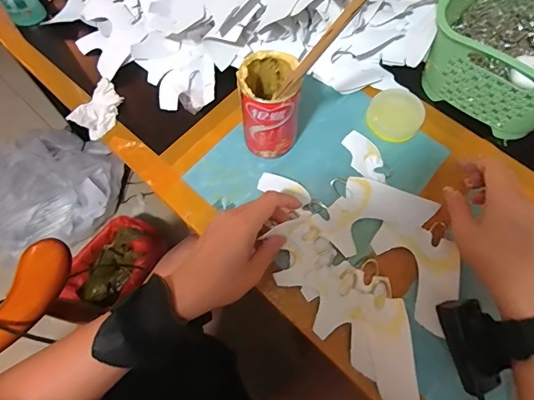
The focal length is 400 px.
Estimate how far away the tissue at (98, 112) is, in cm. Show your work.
Endpoints: (114, 85), (77, 125)
Physical span ~ 6.9 cm
Apparent span = sqrt((114 - 77)**2 + (125 - 85)**2) = 54 px
Depth = focal length * physical span / apparent span = 400 * 6.9 / 54 = 51.1 cm
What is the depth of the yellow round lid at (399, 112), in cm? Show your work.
Endpoints: (365, 115), (425, 115)
Physical span ~ 7.7 cm
Apparent span = 425 - 365 = 60 px
Depth = focal length * physical span / apparent span = 400 * 7.7 / 60 = 51.3 cm
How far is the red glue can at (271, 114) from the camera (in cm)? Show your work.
Endpoints: (264, 50), (279, 157)
Physical span ~ 12.3 cm
Apparent span = sqrt((279 - 264)**2 + (157 - 50)**2) = 108 px
Depth = focal length * physical span / apparent span = 400 * 12.3 / 108 = 45.6 cm
